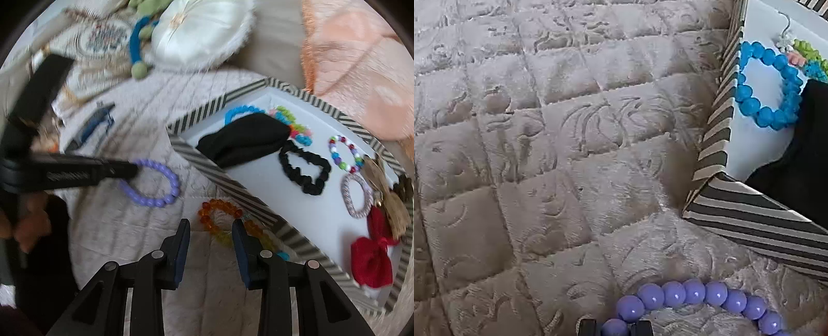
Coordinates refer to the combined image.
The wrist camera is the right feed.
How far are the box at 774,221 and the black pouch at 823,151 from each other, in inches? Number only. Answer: 2.0
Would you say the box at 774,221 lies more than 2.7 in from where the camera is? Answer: yes
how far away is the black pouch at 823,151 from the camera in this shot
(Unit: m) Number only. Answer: 0.157
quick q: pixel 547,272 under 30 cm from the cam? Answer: yes
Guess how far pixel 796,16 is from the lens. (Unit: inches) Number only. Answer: 10.9
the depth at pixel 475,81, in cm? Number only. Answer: 17.0
